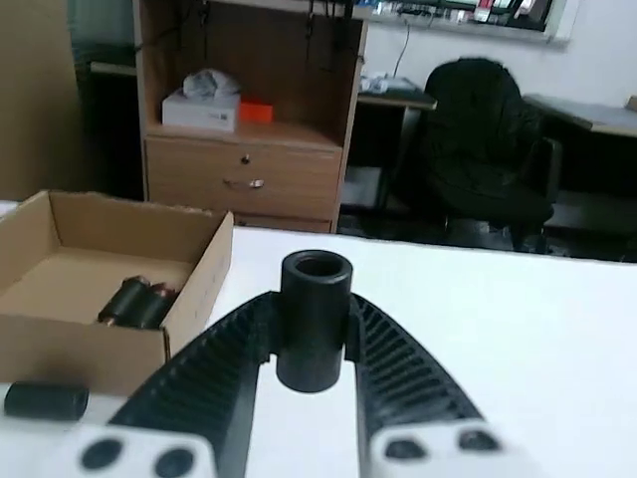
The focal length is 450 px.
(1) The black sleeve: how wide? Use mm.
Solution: Approximately 19 mm
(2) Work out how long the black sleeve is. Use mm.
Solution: Approximately 42 mm
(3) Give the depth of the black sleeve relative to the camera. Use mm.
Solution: Approximately 122 mm
